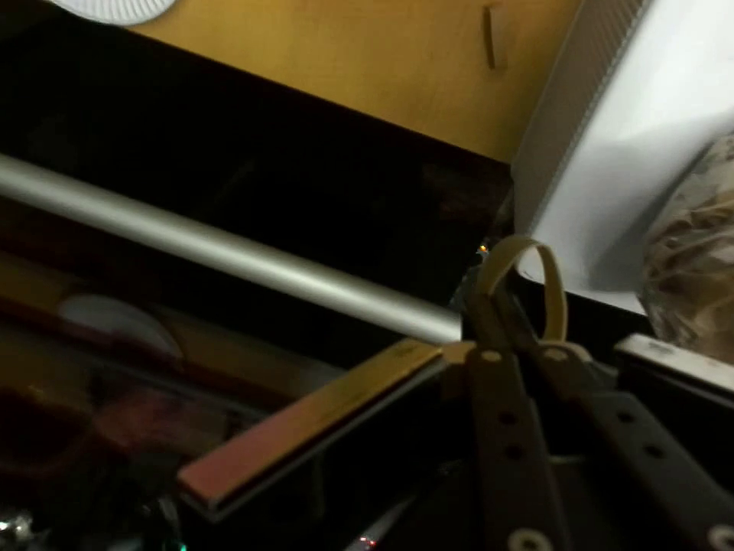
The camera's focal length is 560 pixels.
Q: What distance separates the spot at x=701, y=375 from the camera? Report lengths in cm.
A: I'd estimate 11.1 centimeters.
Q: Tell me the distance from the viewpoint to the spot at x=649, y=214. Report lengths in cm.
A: It's 40.3 centimeters away.
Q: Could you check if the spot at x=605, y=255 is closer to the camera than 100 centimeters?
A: Yes.
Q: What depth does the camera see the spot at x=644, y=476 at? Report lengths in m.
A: The camera is 0.079 meters from the spot at x=644, y=476.
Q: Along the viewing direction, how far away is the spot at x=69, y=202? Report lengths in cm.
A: Estimated at 53.8 centimeters.
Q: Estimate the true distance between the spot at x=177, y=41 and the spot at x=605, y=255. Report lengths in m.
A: It comes to 0.467 meters.
